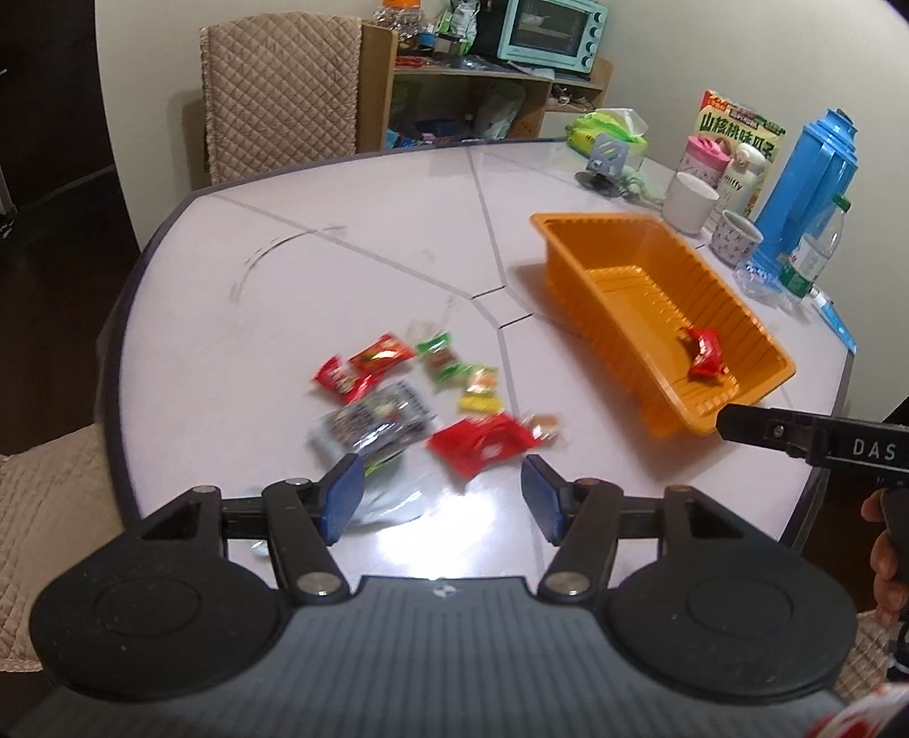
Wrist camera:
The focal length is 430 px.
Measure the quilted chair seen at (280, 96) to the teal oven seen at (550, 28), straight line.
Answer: roughly 927 millimetres
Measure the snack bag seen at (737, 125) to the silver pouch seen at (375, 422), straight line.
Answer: roughly 884 millimetres
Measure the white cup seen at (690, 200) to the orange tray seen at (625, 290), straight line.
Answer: roughly 278 millimetres
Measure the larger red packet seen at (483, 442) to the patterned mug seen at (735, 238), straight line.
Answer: roughly 573 millimetres
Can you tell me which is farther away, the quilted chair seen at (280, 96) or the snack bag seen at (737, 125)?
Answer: The quilted chair is further away.
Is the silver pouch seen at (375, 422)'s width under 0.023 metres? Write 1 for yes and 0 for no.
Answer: 0
